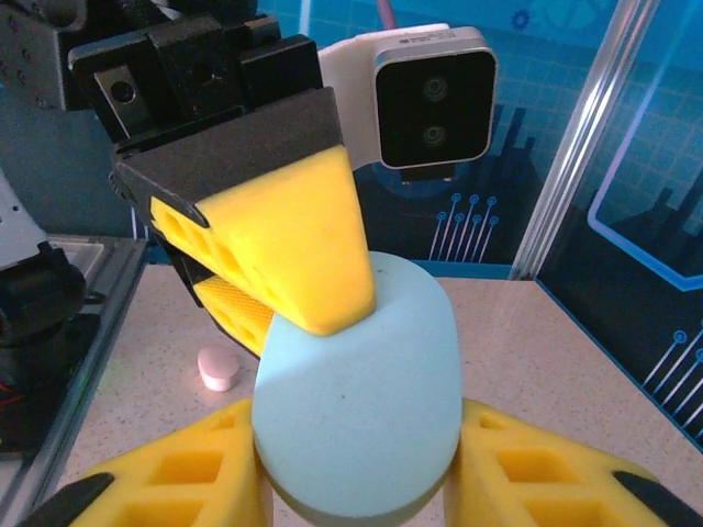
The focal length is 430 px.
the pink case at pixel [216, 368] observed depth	47.6 cm
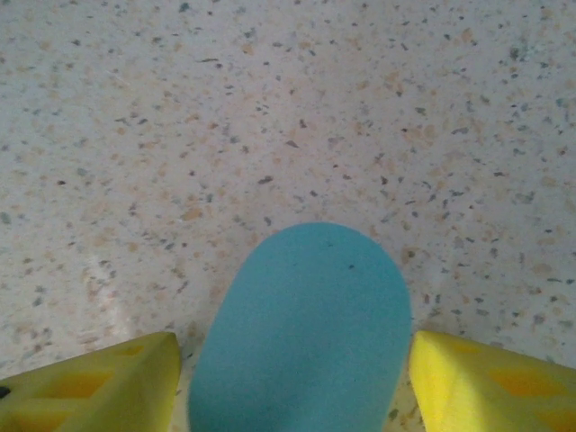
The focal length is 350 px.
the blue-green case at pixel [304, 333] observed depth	7.3 cm
